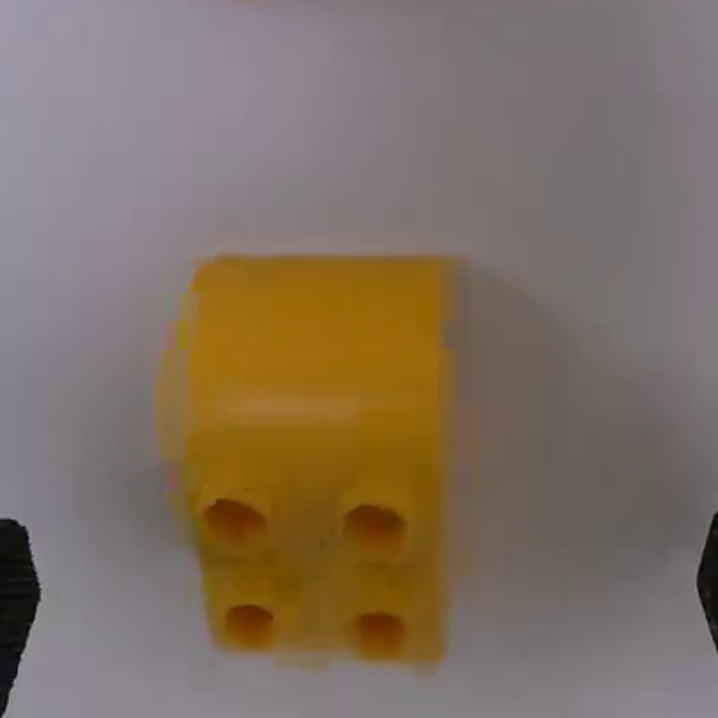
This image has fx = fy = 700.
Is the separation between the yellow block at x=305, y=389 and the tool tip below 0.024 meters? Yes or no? No.
